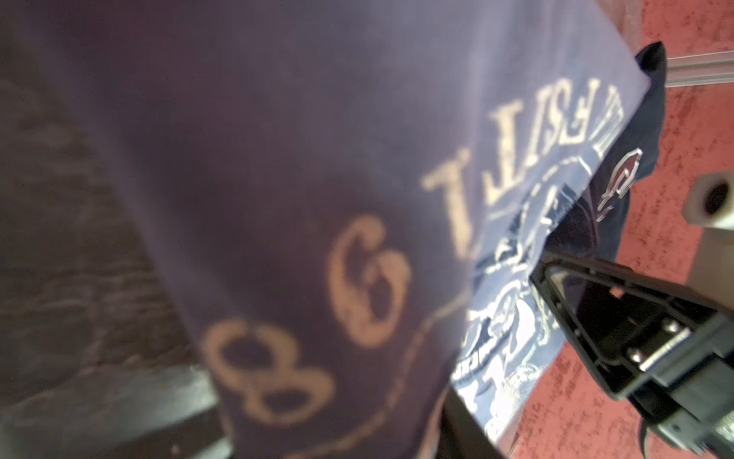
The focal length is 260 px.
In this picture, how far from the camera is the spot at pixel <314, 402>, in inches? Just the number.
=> 2.6
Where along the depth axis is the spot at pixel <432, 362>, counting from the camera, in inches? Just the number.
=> 3.2
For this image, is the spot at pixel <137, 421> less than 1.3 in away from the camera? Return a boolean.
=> false
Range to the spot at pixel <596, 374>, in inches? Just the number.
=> 6.1
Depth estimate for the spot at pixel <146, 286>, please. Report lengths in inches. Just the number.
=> 2.4
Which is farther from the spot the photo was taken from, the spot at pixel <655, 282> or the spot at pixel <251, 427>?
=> spot at pixel <655, 282>
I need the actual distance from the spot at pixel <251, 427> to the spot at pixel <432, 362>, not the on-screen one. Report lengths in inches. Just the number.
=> 2.1
